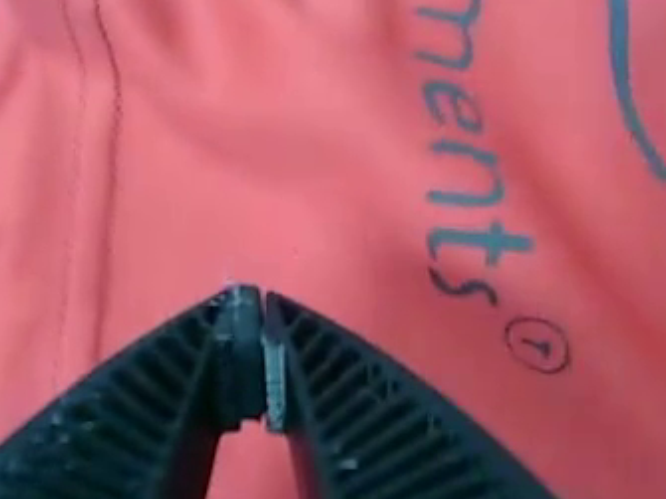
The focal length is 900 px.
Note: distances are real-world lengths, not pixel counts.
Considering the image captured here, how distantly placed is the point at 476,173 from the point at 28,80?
80 mm

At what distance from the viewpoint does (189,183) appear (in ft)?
0.506

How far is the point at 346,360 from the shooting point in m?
0.115

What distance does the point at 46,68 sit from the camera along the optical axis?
155 mm

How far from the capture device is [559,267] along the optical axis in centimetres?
15.5

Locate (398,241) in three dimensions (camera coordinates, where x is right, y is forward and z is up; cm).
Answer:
(1.1, 15.3, 0.1)

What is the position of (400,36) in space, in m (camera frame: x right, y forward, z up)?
(0.012, 0.156, 0.037)

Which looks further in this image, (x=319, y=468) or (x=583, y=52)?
(x=583, y=52)

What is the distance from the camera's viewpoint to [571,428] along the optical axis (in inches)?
6.07

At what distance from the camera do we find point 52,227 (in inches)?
5.98

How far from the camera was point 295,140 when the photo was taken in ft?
0.500

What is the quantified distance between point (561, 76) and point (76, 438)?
0.103 metres

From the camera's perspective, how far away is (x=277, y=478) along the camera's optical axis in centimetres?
15.1

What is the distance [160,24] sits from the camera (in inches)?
6.00

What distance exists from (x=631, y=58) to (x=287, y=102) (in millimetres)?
61

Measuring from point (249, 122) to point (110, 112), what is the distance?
2.5cm

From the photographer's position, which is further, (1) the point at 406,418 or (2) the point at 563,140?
(2) the point at 563,140

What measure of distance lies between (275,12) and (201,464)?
78 mm

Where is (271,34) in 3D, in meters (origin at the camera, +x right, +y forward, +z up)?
(-0.011, 0.153, 0.037)

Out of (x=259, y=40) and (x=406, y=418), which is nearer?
(x=406, y=418)

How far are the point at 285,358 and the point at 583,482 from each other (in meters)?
0.064
